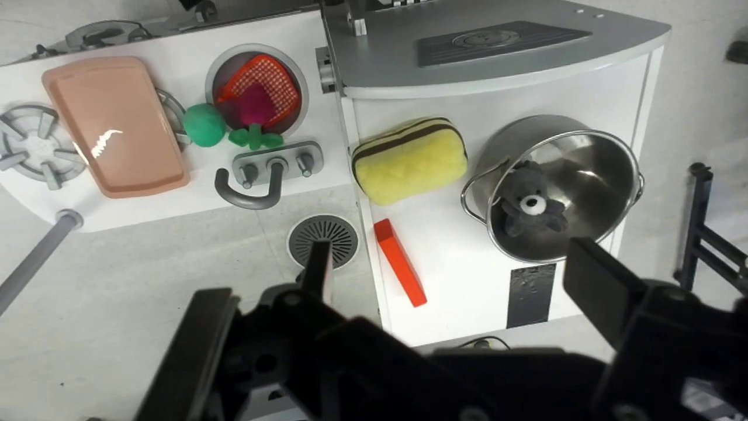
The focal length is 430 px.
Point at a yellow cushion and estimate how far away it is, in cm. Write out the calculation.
Location: (412, 170)
Endpoints: (355, 180), (463, 141)
Apparent span = sqrt((463 - 355)^2 + (180 - 141)^2) = 115 px
Real span ≈ 8.4 cm
Depth = focal length * real span / apparent span = 430 * 8.4 / 115 = 31.4 cm
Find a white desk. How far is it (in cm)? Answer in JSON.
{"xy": [461, 252], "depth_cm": 42.8}
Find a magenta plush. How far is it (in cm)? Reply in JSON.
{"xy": [253, 104], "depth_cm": 71.1}
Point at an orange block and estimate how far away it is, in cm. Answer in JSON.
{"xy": [401, 263], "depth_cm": 38.7}
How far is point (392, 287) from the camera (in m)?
0.435
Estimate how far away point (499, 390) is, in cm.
8.2
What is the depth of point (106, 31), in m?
0.680
